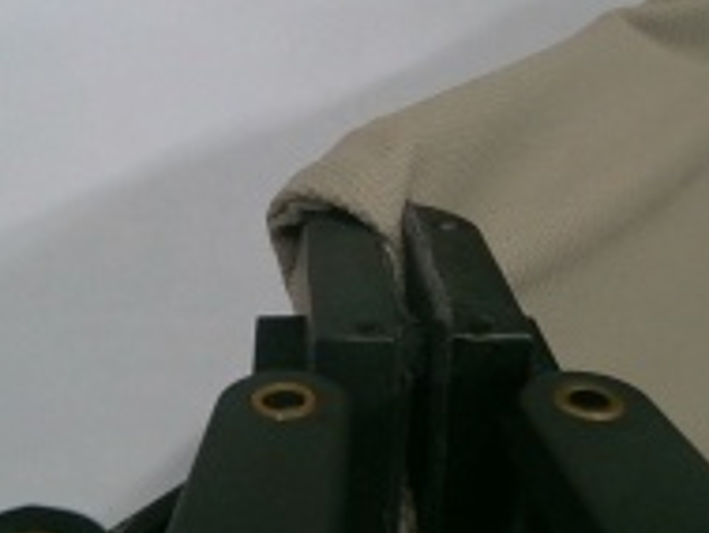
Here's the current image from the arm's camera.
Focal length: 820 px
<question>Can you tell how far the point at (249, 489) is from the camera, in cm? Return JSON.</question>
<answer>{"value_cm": 6.2}</answer>
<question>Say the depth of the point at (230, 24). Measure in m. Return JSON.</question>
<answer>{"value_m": 0.213}</answer>
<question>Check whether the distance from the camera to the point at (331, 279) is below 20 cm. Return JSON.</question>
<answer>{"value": true}</answer>
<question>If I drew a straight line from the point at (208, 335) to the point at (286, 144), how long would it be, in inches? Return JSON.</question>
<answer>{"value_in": 2.2}</answer>
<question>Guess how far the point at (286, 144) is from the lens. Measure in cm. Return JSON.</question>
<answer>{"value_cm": 19.7}</answer>
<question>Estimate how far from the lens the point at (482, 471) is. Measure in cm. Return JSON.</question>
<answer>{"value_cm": 8.2}</answer>
